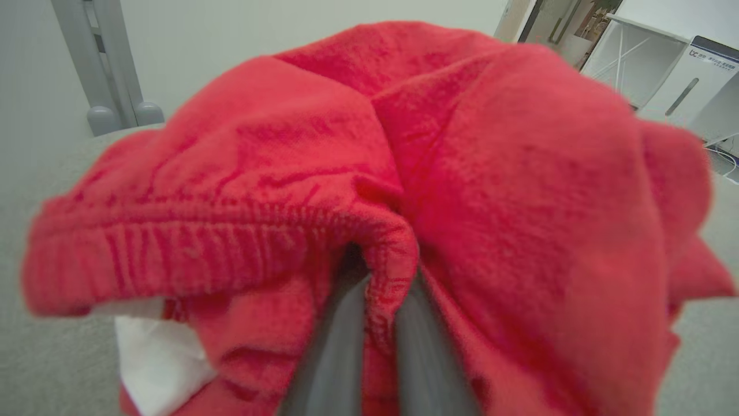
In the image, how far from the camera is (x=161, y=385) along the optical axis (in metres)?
0.086

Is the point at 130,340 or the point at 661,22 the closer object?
the point at 130,340

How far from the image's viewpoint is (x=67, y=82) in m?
0.406

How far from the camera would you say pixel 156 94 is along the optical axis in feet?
1.584

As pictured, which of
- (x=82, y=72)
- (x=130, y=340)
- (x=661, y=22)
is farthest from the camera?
(x=661, y=22)

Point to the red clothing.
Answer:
(461,173)

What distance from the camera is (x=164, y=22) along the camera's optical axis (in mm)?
429

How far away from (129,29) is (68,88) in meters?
0.131

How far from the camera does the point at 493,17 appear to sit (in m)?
0.826

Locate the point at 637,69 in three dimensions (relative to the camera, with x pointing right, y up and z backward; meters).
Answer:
(2.351, 1.213, -2.359)

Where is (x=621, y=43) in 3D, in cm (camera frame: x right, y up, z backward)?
(229.4, 148.7, -244.3)

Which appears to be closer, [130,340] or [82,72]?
[130,340]

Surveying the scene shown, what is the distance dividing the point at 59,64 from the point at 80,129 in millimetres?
105

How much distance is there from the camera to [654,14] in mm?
2147

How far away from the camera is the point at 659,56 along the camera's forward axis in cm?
220.1

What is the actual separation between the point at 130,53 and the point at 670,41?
3437 millimetres

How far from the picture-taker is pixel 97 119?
452 millimetres

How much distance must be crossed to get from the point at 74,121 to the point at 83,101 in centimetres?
3.7
